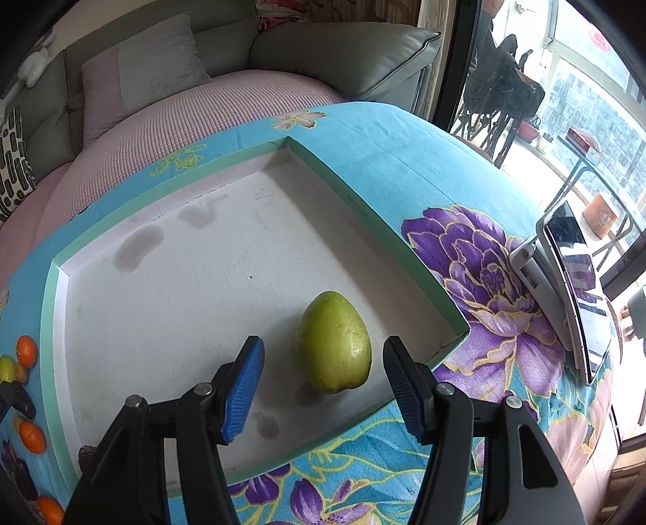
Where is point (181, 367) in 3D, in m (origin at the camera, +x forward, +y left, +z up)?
(0.131, 0.089, -0.057)

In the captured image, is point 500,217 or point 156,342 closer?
point 156,342

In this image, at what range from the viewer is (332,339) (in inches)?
4.28

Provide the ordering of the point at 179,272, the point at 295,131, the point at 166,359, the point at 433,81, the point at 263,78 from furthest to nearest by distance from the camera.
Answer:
1. the point at 433,81
2. the point at 263,78
3. the point at 295,131
4. the point at 179,272
5. the point at 166,359

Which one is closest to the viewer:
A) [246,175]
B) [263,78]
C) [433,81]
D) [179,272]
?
[179,272]

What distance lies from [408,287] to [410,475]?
0.120 meters

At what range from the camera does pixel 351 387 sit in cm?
11.0

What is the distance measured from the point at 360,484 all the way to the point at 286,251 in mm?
160

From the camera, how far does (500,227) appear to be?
19.2 centimetres

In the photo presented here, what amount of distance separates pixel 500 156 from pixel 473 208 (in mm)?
1084

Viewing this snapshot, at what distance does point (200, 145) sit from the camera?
0.269 metres

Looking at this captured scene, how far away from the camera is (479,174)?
0.765 ft

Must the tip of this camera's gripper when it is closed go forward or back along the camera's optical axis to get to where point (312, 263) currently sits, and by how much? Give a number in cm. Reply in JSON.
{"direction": "forward", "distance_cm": 4.2}

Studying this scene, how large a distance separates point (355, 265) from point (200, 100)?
0.486 metres

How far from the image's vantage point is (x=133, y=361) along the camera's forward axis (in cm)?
12.9

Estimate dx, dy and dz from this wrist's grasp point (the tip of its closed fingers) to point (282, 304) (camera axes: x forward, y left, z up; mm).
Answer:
(26, 26, 20)

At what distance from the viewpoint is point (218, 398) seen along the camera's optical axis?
7.1 cm

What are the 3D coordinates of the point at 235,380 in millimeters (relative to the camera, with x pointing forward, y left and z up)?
(81, 31, -37)

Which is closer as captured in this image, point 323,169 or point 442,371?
point 442,371

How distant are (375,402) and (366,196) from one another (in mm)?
163

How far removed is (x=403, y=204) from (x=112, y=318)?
264 mm

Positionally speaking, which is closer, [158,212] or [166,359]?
[166,359]

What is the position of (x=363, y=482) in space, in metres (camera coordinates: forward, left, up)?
(0.101, -0.023, -0.113)

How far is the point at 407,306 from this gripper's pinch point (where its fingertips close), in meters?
0.063

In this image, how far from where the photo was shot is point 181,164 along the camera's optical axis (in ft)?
0.811

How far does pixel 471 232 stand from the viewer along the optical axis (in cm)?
18.5

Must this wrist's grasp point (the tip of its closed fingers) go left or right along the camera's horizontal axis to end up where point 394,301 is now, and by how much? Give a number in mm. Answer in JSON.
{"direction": "right", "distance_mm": 46}
